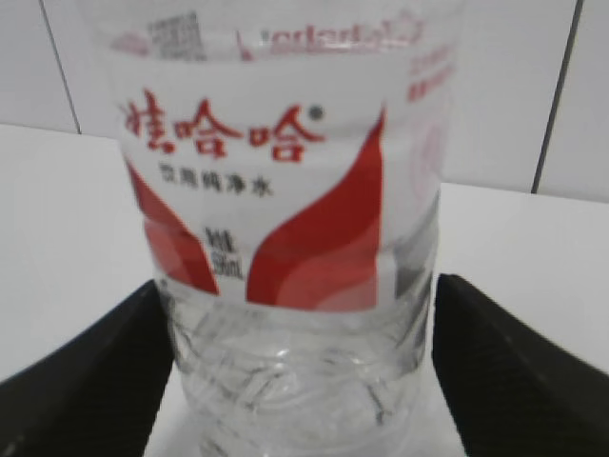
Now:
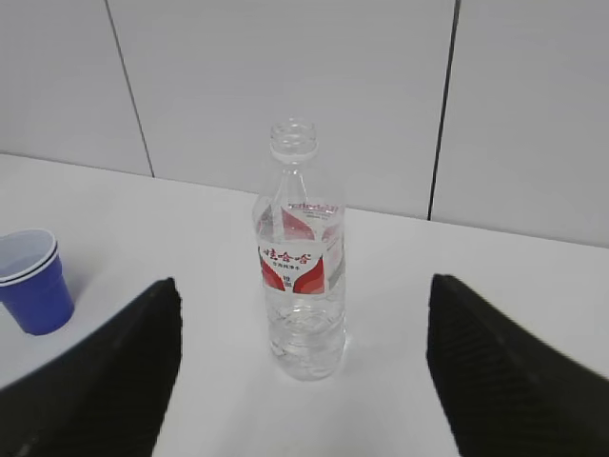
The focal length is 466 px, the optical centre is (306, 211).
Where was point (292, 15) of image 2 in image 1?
out of view
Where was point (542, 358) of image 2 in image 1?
on the gripper
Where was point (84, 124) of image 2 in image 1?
out of view
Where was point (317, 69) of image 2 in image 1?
out of view
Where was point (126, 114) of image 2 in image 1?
[23, 26]
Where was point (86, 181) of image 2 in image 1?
out of view
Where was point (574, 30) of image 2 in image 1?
out of view
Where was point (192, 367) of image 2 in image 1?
out of view
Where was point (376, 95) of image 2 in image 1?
out of view
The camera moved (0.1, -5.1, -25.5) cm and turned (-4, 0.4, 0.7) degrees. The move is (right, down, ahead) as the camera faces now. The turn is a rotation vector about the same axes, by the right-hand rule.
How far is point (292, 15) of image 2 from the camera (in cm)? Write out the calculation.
Match in image 1: out of view, so can't triangulate
Estimated depth ≈ 47.9 cm
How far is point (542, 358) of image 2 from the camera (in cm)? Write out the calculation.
Match in image 1: it moves with the camera, so can't triangulate
Estimated depth ≈ 8.0 cm
